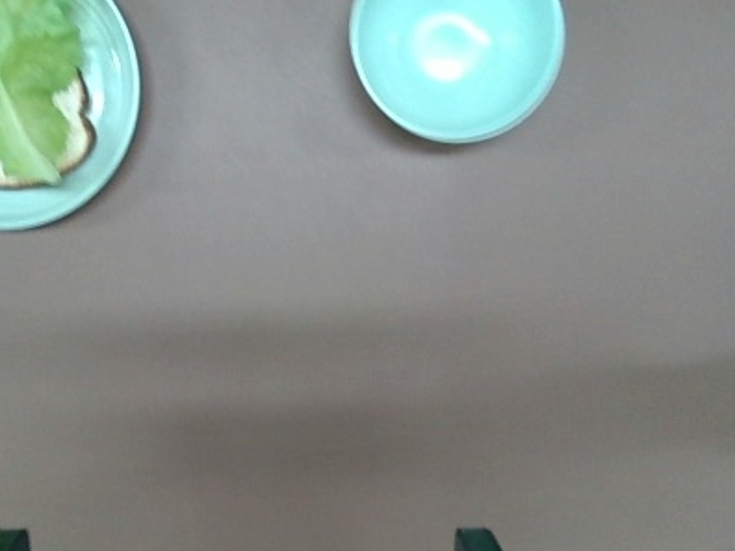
For this image, determine the depth of the spot at (570, 303).
Approximately 555 mm
Range to the spot at (108, 305)?
Approximately 521 mm
From where this photo was taken, how far away is the spot at (314, 542)?
Approximately 556 mm
Does the spot at (234, 329) fall at a range of less than 200 mm from the camera?
No
So how far away from us is the spot at (464, 292) in this picture?
Approximately 546 mm
distance camera the spot at (156, 151)
Approximately 513 mm
Find the distance between the spot at (110, 268) and the camera.
Approximately 518 mm
